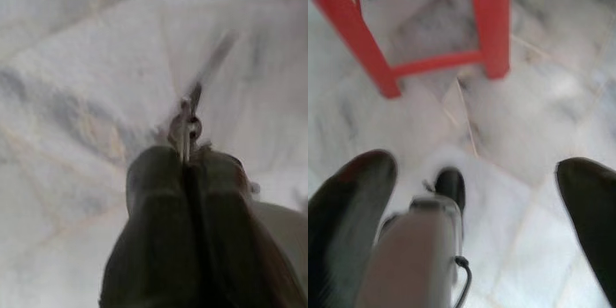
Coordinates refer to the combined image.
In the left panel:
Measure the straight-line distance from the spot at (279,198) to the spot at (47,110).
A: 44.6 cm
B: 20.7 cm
A
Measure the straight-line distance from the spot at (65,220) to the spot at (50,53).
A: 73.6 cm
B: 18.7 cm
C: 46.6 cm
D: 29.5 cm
D
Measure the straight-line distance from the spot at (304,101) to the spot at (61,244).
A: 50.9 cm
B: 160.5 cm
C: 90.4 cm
A
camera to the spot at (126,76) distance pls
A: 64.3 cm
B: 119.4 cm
A
